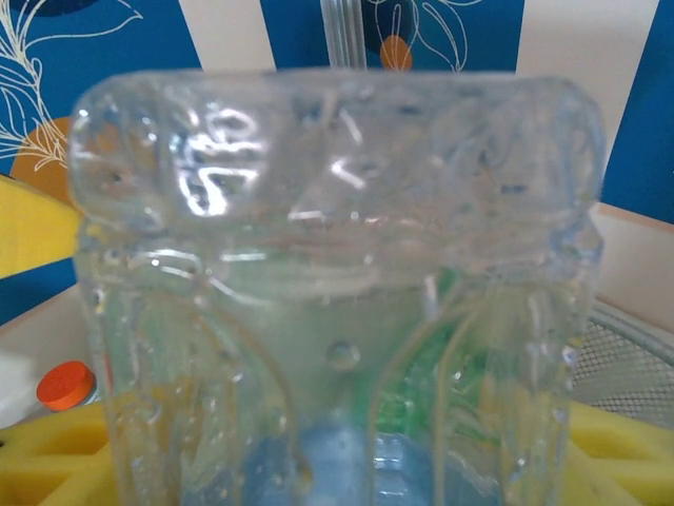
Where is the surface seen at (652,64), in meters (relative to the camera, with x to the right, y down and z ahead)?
(0.301, -0.178, 0.389)

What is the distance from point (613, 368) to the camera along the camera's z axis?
196mm

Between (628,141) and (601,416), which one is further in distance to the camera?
(628,141)

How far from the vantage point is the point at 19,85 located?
0.407 m

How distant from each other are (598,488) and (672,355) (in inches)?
6.50

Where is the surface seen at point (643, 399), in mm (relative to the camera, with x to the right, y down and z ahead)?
(142, 67, 188)

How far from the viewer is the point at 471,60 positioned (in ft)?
1.715

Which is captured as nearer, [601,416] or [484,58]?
[601,416]

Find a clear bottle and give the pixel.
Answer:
[337, 264]

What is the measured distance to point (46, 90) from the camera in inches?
16.65

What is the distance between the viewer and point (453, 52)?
535 millimetres

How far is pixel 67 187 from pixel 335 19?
0.429 m

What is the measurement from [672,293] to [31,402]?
2.723 ft

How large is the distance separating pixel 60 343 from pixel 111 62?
1.192ft

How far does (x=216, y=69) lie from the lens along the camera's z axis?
53.3 centimetres

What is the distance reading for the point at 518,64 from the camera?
481mm

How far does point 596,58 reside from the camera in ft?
1.378

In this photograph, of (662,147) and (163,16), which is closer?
(662,147)
